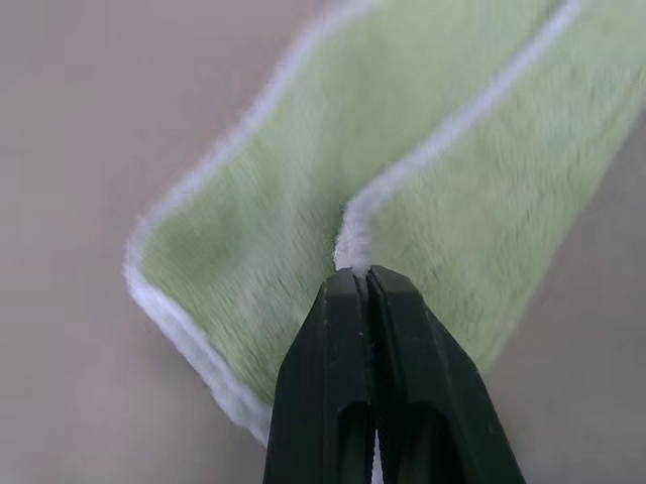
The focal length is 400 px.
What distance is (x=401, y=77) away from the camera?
142mm

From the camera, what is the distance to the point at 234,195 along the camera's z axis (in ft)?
0.39

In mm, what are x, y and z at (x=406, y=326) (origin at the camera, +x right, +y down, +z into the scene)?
(14, 14, 69)

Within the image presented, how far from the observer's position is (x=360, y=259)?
0.11 m

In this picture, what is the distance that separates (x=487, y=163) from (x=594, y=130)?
4.7 centimetres

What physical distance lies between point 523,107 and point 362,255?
0.09m

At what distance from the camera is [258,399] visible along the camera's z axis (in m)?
0.10

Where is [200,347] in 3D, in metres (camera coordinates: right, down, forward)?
(-0.031, 0.027, 0.101)

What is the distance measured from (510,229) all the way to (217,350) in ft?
0.31

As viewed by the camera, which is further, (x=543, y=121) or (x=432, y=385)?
(x=543, y=121)

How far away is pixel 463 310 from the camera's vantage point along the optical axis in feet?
0.36

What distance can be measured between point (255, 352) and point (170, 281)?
3.1 centimetres

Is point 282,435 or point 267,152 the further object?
point 267,152

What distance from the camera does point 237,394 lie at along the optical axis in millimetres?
97

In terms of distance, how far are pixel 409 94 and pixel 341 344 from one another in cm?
10.6

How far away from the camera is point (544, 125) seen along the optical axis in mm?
139

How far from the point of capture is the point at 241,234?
0.11m

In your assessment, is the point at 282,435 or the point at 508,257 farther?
the point at 508,257

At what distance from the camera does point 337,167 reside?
123 millimetres

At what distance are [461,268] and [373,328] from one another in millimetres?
48

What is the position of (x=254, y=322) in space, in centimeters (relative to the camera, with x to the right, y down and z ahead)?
(-1.8, 2.1, 10.3)
